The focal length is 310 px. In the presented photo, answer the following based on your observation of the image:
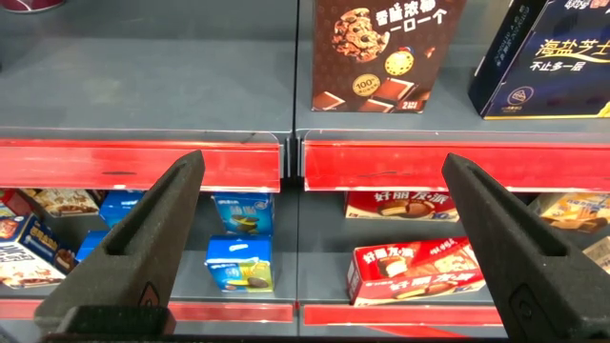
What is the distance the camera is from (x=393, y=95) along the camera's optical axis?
0.240 m

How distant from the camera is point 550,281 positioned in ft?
0.229

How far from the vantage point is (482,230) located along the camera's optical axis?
0.097 metres

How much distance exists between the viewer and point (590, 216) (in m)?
0.596

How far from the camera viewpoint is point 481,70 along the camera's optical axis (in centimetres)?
24.8

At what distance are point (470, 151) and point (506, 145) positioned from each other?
0.028 meters

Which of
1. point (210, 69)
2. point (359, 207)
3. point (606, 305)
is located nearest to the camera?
point (606, 305)

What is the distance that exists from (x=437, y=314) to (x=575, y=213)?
339mm

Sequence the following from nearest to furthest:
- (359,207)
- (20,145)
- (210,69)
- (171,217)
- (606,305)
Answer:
1. (606,305)
2. (171,217)
3. (20,145)
4. (210,69)
5. (359,207)

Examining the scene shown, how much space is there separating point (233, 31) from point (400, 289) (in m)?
0.444

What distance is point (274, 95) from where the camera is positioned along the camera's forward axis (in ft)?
0.872

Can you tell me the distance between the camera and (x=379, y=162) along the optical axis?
240 millimetres

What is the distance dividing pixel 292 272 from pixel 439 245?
0.262 metres

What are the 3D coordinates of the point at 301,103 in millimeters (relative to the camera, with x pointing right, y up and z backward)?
(-1, 55, -259)

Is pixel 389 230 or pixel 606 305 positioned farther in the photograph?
pixel 389 230

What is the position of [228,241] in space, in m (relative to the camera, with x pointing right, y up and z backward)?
(-0.114, -0.110, -0.478)

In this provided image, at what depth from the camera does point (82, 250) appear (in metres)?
0.455

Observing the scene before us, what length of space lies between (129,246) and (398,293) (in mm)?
518

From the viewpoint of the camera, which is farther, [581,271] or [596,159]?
[596,159]

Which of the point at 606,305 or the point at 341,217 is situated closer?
the point at 606,305

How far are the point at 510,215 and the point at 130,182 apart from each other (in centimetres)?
25.3

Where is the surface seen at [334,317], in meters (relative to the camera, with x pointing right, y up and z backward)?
(0.057, -0.266, -0.558)

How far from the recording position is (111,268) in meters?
0.072
